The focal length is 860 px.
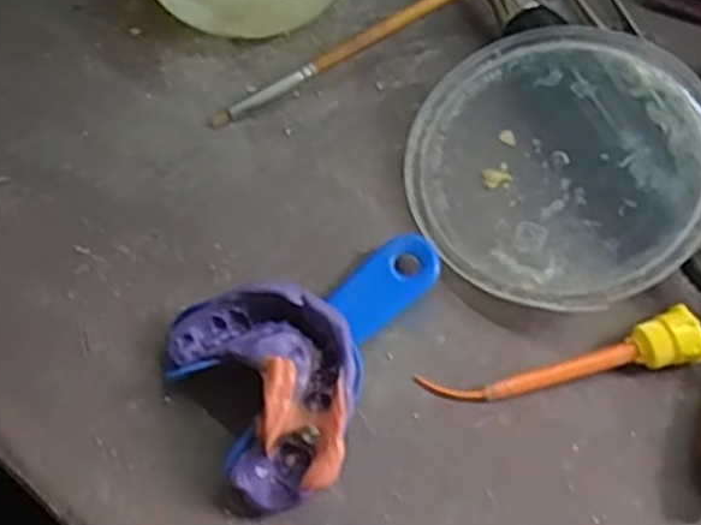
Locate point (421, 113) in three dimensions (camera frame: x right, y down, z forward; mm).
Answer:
(26, -56, 318)

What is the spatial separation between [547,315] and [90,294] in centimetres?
15.2

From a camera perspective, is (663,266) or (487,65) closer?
(663,266)

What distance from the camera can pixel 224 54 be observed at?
33.9 centimetres

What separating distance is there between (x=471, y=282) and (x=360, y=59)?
0.337 feet

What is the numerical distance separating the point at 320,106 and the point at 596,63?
10.3 centimetres

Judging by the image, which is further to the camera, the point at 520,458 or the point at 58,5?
the point at 58,5

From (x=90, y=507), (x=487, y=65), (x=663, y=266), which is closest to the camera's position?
(x=90, y=507)

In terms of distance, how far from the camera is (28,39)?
1.109 feet

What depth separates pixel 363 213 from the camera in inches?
12.19

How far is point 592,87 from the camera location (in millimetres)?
307

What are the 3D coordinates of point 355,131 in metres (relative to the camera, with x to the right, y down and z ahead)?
(0.002, -0.050, 0.327)

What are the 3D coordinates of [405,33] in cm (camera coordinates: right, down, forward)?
(2.2, -9.3, 34.4)

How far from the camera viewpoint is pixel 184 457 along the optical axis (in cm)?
26.6

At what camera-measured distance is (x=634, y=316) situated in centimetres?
29.2

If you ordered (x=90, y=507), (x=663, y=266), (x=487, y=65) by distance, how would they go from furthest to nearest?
(x=487, y=65) → (x=663, y=266) → (x=90, y=507)

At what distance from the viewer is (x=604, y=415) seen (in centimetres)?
27.9

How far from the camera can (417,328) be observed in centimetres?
28.7

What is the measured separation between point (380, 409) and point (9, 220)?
0.474 ft

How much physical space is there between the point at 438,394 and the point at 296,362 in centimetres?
5.0

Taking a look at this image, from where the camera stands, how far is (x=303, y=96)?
327 mm

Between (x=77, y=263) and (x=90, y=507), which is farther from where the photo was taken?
(x=77, y=263)

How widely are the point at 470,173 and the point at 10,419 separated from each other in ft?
0.585
